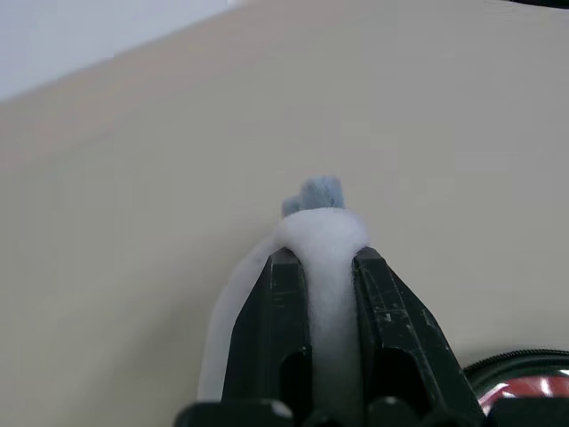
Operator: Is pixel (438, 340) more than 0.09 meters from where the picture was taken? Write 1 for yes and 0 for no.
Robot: 0
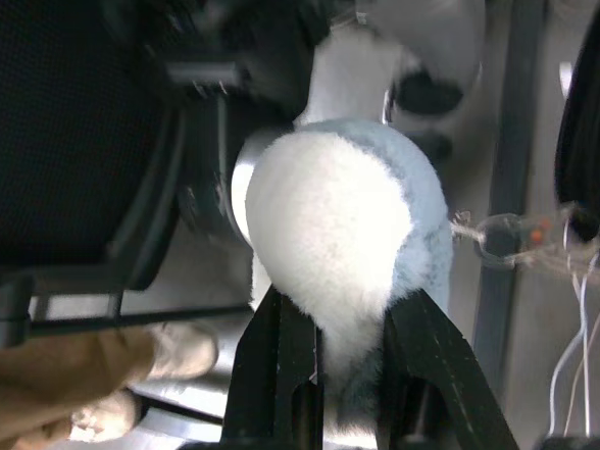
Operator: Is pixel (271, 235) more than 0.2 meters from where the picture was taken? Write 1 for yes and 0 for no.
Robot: 0
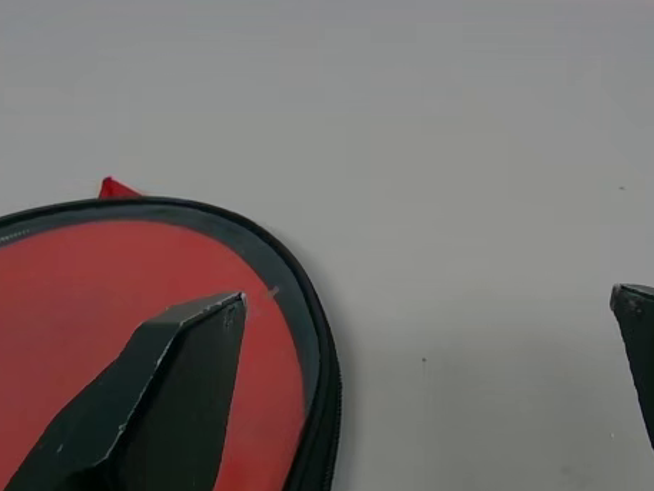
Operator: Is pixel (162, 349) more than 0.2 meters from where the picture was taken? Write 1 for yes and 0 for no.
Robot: 0
